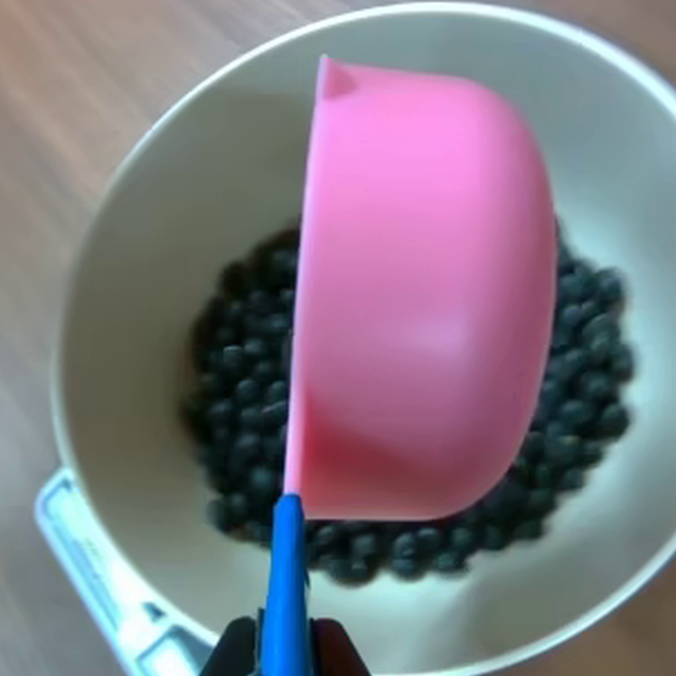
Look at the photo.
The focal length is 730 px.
[request] The kitchen scale located at 164,654 is fixed in place; which horizontal direction should the pink scoop located at 426,222 be shifted to reach it?
[reply] left
[request] The direction from the kitchen scale located at 164,654 to the pink scoop located at 426,222 in the image: down or up?
[reply] up
[request] Along the camera's axes, how far is it from the pink scoop located at 426,222 to the white bowl located at 202,195 in each of left/right, up/down and forward/back? A rough figure will do.
[reply] left by 46mm, then up by 35mm, then forward by 119mm
[request] Is the 20mm finger gap too small to fit the pink scoop located at 426,222?
[reply] yes
[request] Thinking about the pink scoop located at 426,222, would the kitchen scale located at 164,654 need to go farther away from the camera or closer to the camera to end up in the same spot?
[reply] closer
